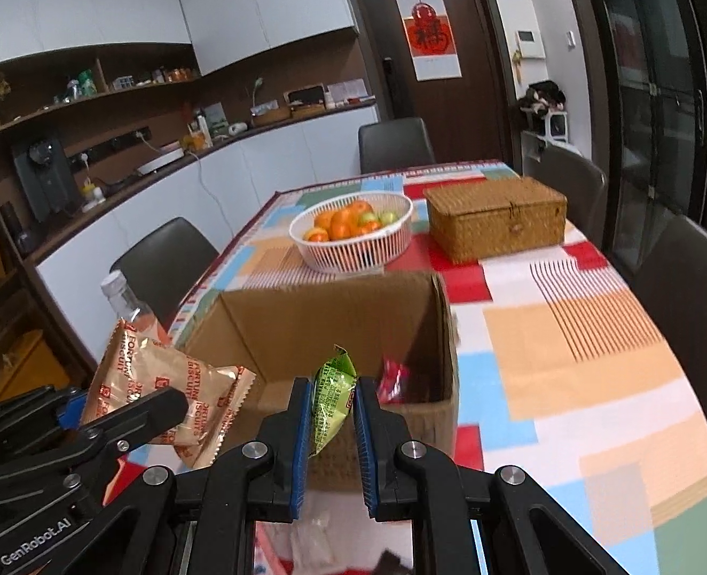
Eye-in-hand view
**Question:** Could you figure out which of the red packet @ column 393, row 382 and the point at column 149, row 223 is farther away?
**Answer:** The point at column 149, row 223.

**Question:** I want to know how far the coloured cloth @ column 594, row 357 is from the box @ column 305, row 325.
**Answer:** 35.9 centimeters.

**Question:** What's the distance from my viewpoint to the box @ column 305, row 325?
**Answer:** 34.4 centimeters.

